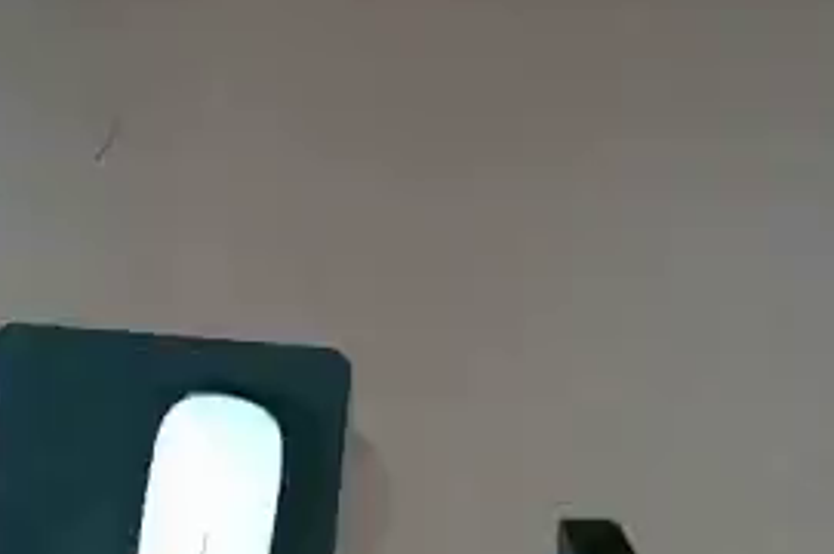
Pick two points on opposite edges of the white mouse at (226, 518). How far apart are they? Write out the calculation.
Actual size ≈ 5.5 cm
Edge pixels: (147, 505), (271, 526)
Size in the image = √((271 − 147)² + (526 − 505)²) = 126 px
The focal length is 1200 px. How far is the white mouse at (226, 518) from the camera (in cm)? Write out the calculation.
Depth = focal length × actual size / size in the image = 1200 × 5.5 / 126 = 52.4 cm
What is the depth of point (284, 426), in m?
0.544
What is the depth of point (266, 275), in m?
0.540
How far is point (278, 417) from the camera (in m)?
0.544
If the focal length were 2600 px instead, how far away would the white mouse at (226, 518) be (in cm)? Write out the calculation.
Depth = focal length × actual size / size in the image = 2600 × 5.5 / 126 = 113.5 cm
